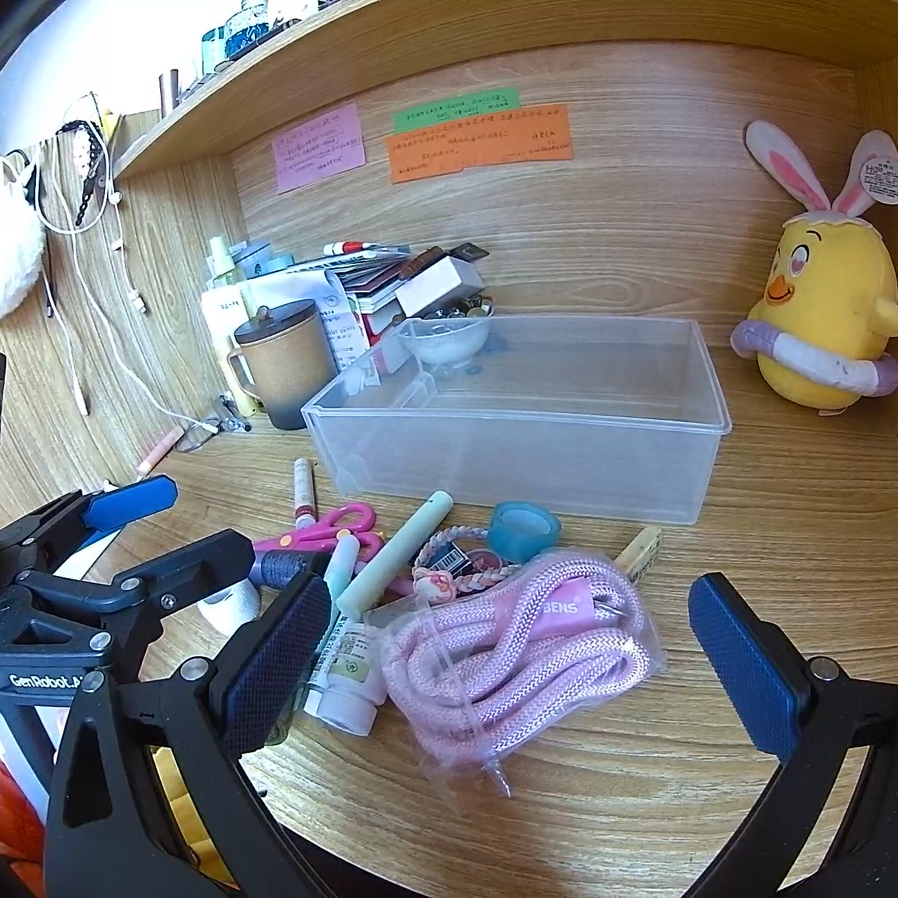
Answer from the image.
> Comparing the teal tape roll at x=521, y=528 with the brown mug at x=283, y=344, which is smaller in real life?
teal tape roll
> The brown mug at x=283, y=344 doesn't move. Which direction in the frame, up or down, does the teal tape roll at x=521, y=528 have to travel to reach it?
up
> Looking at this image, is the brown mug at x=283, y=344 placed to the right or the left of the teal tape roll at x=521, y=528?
left
